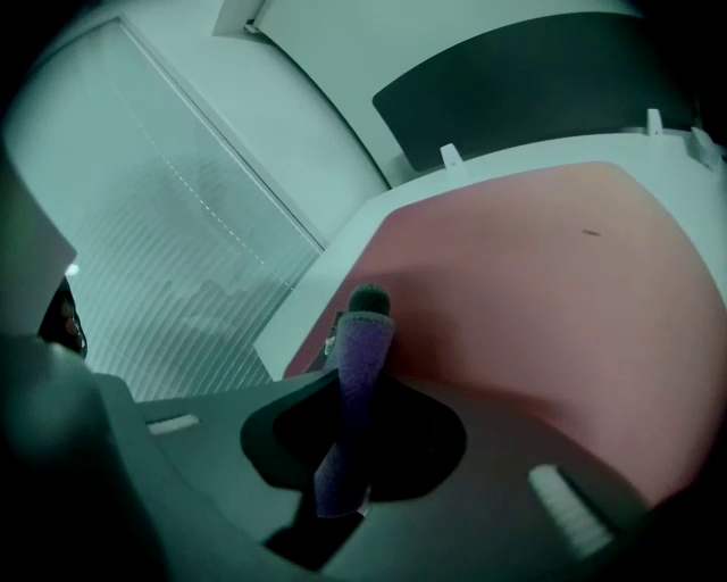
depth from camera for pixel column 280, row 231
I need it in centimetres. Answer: 47.3 centimetres
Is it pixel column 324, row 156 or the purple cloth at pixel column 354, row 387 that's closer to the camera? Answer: the purple cloth at pixel column 354, row 387
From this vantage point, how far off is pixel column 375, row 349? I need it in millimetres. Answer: 88 millimetres
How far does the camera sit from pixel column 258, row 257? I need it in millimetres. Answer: 435 millimetres
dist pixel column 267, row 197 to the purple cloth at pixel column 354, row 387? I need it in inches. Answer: 21.7 inches
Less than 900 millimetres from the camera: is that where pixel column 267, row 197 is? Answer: yes
